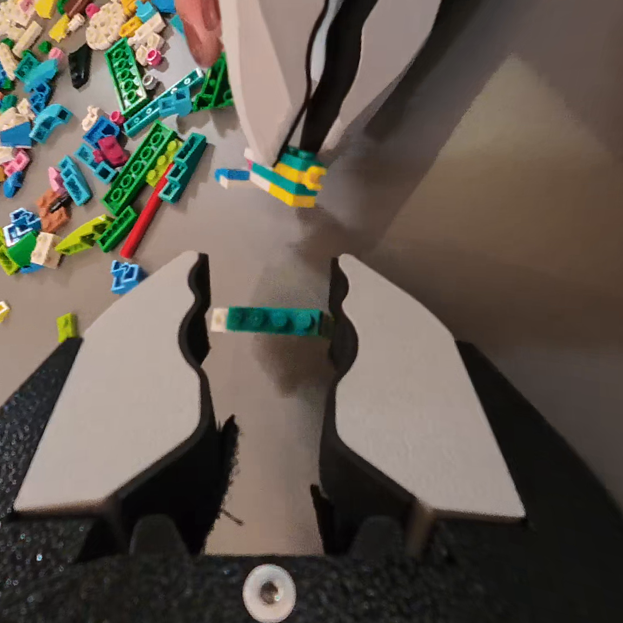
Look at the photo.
[request] In terms of depth, which comes first from the camera: the surface at column 31, row 245 or the surface at column 87, row 25?
[reply] the surface at column 31, row 245
[request] What's the depth to the surface at column 449, row 358 (inches)?
[reply] 3.6 in
[request] What is the depth value of the surface at column 116, row 437 (inches)?
[reply] 2.7 in
